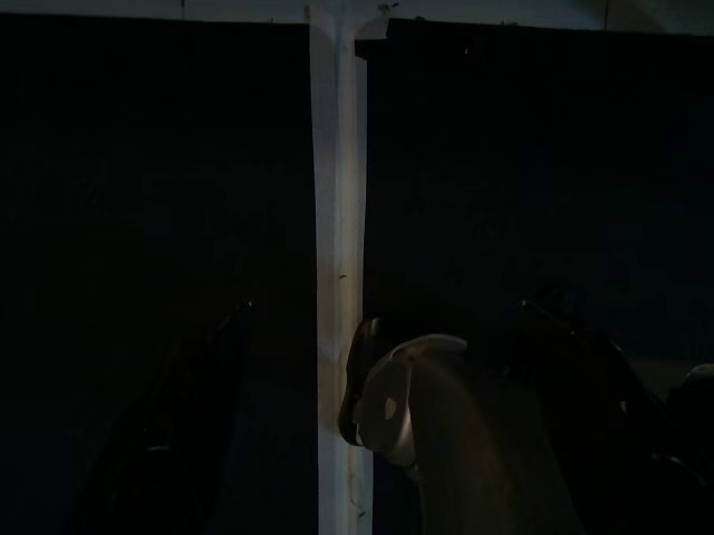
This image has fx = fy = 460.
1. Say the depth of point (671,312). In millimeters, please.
707 millimeters
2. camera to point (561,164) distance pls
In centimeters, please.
65.5 centimeters
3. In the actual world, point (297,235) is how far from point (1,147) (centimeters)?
37.8 centimeters
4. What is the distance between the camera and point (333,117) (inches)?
23.9 inches
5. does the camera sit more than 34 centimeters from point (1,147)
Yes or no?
Yes
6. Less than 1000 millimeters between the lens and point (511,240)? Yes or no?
Yes
